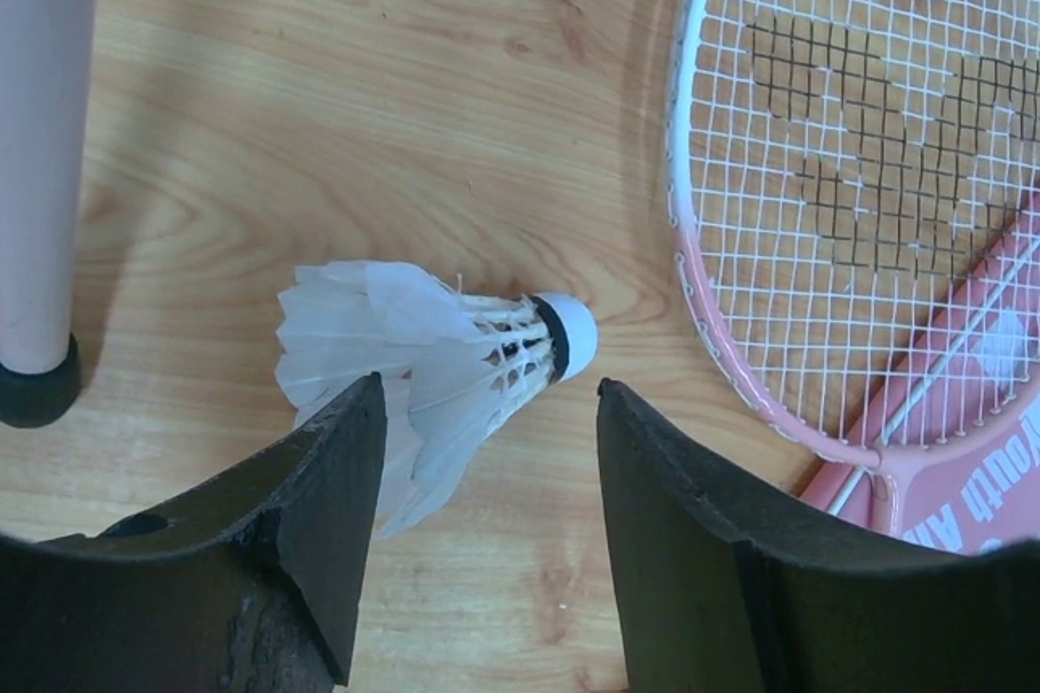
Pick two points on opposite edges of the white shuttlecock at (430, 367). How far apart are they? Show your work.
Physical size ≈ 5.5 cm
Opposite edges: (329, 263), (492, 431)
Apparent size = sqrt((492 - 329)^2 + (431 - 263)^2) = 234 px
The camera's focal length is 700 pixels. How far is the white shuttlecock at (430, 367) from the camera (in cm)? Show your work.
Depth = focal length * physical size / apparent size = 700 * 5.5 / 234 = 16.5 cm
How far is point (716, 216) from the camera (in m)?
0.222
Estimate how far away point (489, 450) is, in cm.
21.1
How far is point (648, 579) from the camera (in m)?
0.099
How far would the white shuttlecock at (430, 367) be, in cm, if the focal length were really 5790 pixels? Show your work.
Depth = focal length * physical size / apparent size = 5790 * 5.5 / 234 = 136.1 cm
